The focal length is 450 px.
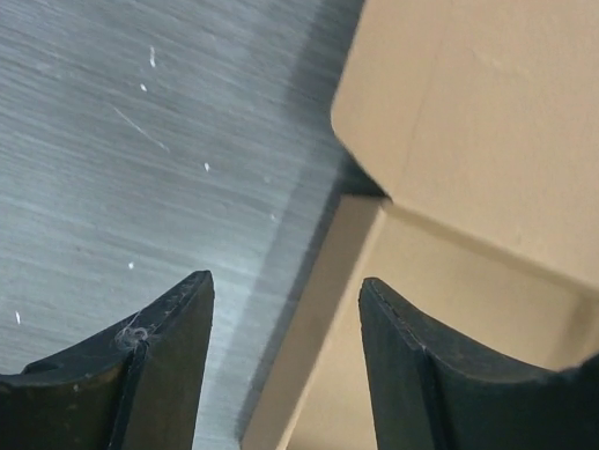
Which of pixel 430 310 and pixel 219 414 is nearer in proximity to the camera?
pixel 219 414

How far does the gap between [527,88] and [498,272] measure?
12.6 cm

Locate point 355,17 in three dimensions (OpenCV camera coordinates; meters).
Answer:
(0.033, -0.124, 0.271)

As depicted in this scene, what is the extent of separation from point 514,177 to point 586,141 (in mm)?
66

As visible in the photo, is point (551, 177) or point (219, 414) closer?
point (551, 177)

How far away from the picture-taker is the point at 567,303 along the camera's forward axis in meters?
0.34

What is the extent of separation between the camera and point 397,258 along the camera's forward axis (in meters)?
0.30

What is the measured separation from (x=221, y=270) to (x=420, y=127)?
0.462ft

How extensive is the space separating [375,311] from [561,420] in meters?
0.08

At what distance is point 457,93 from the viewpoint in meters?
0.25

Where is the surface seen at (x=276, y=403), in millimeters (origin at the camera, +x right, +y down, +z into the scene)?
(-13, 104, 264)

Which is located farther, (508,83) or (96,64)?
(508,83)

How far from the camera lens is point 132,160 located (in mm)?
254

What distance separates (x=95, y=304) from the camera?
0.26m

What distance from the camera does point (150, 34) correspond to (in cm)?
24.6

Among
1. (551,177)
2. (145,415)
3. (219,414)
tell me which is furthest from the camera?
(219,414)

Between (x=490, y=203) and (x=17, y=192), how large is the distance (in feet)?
0.85

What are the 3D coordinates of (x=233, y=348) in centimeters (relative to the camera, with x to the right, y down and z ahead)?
(-4.2, 7.8, 28.6)

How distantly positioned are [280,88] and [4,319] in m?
0.21

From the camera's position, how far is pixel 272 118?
10.59 inches

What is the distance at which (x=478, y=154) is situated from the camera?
0.818 feet

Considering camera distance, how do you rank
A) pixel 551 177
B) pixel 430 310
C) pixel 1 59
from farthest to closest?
pixel 430 310, pixel 551 177, pixel 1 59

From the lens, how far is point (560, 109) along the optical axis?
10.91 inches
